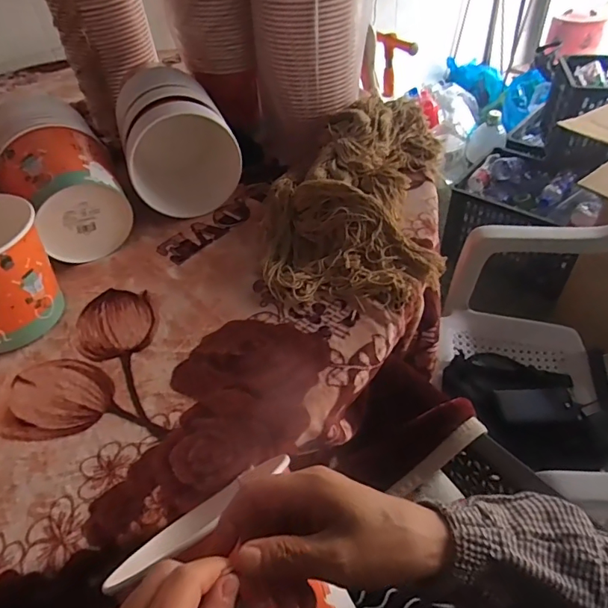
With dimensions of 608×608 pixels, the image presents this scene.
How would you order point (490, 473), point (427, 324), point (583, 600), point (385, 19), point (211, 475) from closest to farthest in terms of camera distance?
point (583, 600) < point (211, 475) < point (490, 473) < point (427, 324) < point (385, 19)

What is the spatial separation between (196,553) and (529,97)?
2241 millimetres

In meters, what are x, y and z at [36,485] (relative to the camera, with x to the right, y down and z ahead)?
(-0.262, 0.177, 0.465)

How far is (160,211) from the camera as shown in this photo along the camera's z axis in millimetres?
746

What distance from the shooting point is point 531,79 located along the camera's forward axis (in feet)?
6.539

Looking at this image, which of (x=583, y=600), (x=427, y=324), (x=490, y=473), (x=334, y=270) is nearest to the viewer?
(x=583, y=600)

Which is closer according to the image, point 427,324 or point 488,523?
point 488,523

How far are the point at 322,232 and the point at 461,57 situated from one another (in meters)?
2.287

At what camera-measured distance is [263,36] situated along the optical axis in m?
0.760

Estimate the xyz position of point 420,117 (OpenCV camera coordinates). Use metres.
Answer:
(0.198, -0.316, 0.807)

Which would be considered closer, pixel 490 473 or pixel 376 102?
pixel 490 473

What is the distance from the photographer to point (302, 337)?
1.887 ft

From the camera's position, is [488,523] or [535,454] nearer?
[488,523]

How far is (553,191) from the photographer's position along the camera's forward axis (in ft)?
5.006

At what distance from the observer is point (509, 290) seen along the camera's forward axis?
1.668 m

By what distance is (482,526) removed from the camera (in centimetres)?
28.1

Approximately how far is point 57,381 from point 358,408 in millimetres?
372

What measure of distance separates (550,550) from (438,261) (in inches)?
15.97

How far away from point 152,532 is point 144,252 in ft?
1.336

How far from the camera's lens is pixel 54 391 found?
0.545m

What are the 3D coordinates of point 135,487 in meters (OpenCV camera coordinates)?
(-0.162, 0.177, 0.458)

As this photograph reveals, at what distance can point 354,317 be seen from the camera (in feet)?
1.934

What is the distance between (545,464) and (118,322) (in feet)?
2.476
